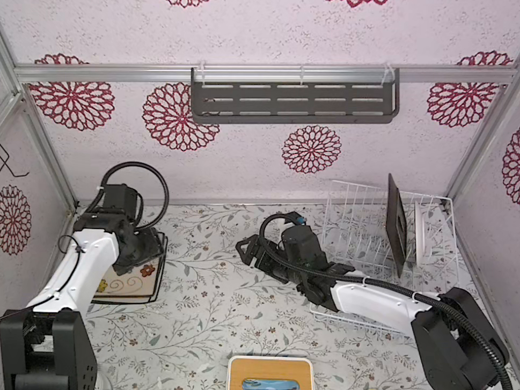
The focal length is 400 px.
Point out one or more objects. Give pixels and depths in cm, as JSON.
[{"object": "small white round plate", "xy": [420, 230], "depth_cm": 99.0}, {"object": "white wooden tissue box", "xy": [257, 387], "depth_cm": 85.9}]
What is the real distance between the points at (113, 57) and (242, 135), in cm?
37.5
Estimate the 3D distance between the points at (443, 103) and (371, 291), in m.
0.681
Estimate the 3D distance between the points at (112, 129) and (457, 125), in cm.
93.0
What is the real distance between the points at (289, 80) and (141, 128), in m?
0.412
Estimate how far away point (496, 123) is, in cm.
103.5
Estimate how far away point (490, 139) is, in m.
1.076
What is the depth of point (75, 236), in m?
0.613
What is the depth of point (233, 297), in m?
1.025
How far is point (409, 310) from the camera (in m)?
0.544
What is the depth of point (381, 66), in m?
0.939
